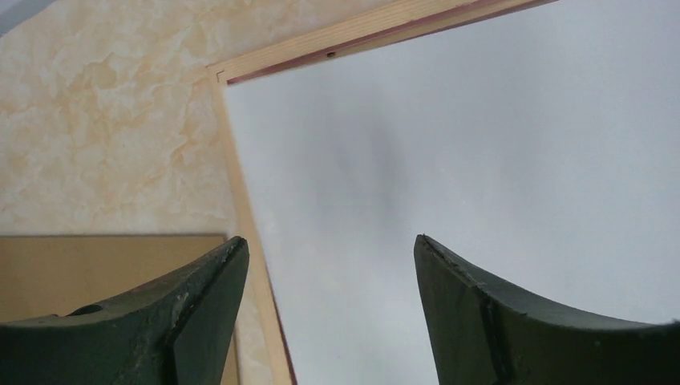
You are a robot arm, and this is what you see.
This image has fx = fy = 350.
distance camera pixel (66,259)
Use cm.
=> ~33.5 cm
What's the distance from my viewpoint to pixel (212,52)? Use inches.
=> ~10.9 in
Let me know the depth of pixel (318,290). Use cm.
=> ~27.0 cm
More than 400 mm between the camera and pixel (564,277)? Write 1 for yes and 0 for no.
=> 0
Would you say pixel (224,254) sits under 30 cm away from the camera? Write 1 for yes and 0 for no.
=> 1
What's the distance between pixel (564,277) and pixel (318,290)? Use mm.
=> ~171 mm
